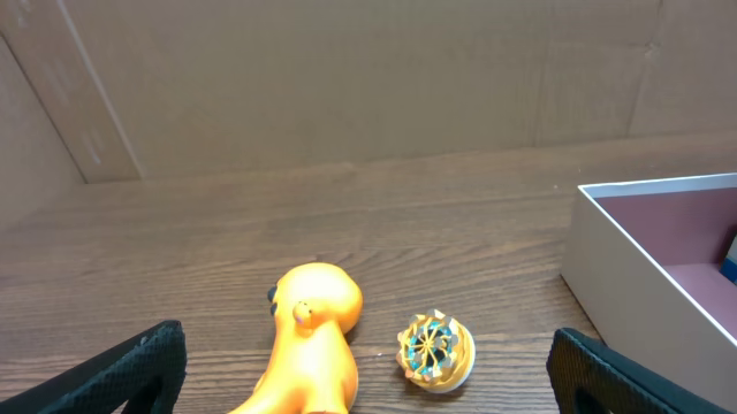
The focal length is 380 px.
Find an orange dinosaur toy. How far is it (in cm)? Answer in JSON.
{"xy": [308, 383], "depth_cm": 20.2}
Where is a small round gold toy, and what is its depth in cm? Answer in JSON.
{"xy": [435, 355], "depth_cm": 24.5}
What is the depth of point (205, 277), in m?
0.390
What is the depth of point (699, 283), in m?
0.312
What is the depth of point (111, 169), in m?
0.635
